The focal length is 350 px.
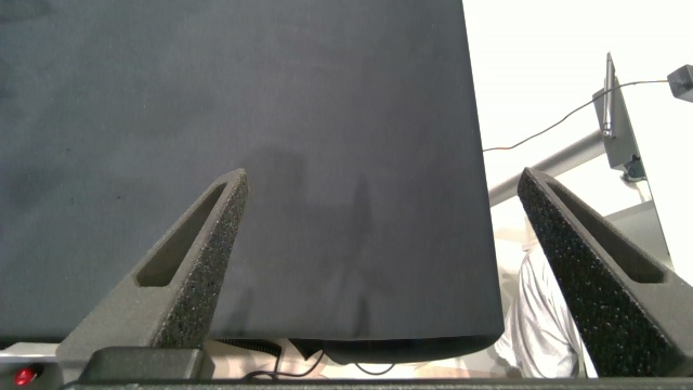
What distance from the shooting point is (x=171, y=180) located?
0.312 meters

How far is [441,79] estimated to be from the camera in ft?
1.423

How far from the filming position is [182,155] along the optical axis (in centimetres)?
32.1

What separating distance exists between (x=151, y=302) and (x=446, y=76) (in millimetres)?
433

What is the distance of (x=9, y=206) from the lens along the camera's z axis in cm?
27.2

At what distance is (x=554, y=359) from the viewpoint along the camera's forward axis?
77.6cm

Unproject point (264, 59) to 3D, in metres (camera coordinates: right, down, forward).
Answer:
(-0.093, -0.147, 0.377)

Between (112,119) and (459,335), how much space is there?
37.9 centimetres

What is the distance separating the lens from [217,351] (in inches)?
37.14

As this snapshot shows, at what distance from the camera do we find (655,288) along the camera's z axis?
0.076 metres

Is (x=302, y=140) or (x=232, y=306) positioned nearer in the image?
(x=232, y=306)

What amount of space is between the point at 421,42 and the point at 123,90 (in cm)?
33.8

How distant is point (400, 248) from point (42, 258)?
29.6cm

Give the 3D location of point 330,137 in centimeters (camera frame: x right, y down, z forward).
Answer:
(-2.2, -6.1, 36.9)

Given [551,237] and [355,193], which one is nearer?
[551,237]

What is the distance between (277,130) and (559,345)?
0.782 meters

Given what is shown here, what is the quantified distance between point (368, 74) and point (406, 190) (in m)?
0.145

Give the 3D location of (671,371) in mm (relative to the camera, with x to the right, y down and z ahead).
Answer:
(62, 34, 68)

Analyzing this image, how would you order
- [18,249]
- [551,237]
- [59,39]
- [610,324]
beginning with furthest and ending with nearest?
[59,39]
[18,249]
[551,237]
[610,324]

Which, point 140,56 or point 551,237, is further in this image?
point 140,56

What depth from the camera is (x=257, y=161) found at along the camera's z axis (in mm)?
339

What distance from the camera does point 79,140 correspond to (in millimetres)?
301

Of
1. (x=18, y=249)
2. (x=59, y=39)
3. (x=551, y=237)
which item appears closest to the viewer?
(x=551, y=237)
